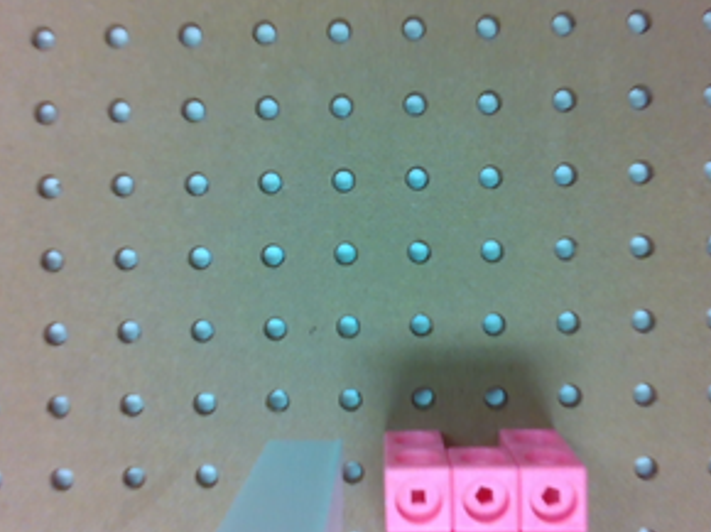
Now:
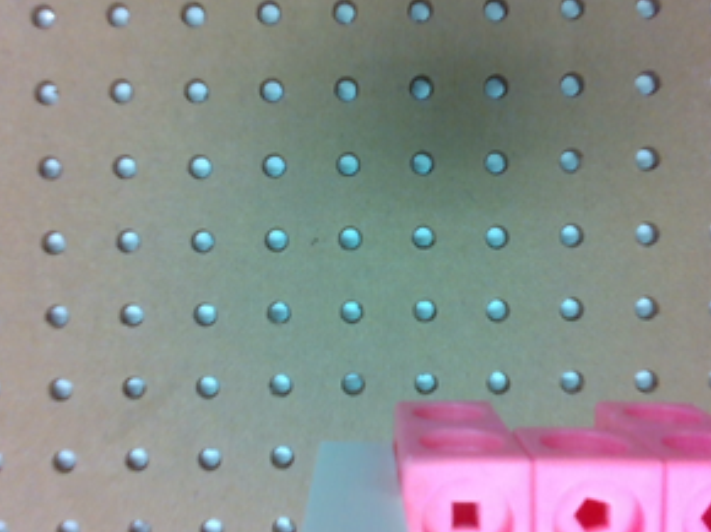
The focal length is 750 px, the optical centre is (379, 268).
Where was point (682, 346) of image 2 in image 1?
[679, 430]
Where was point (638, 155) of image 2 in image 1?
[633, 242]
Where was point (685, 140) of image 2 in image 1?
[679, 228]
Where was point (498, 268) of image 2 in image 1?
[496, 355]
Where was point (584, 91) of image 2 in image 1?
[578, 181]
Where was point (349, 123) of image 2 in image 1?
[346, 215]
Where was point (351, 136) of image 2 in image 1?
[349, 227]
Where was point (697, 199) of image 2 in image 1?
[692, 286]
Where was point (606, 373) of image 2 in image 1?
[604, 458]
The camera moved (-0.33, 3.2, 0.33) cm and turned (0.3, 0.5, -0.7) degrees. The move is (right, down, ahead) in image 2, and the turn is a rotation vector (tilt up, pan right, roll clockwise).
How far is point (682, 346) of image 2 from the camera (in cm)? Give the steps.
Same point in image 1: (679, 430)
Lens distortion: small
Without the rotation = (679, 430) rotated by (-0.3, -0.5, 0.7) degrees = (670, 437)
Shift in y = 437 - 346 = 91 px
Pixels from centre = 437 - 268 = 169 px
Depth = (focal length * move down - pixels from centre * move ahead) / shift = (750 * 3.2 - 169 * 0.33) / 91 = (2400 - 55.77) / 91 = 2344.23 / 91 = 25.8 cm
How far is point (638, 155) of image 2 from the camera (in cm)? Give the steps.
Same point in image 1: (633, 242)
Lens distortion: small
Without the rotation = (633, 242) rotated by (-0.3, -0.5, 0.7) degrees = (626, 249)
Shift in y = 249 - 155 = 94 px
Pixels from centre = 249 - 268 = -19 px
Depth = (focal length * move down - pixels from centre * move ahead) / shift = (750 * 3.2 - (-19) * 0.33) / 94 = (2400 - (-6.27)) / 94 = 2406.27 / 94 = 25.6 cm
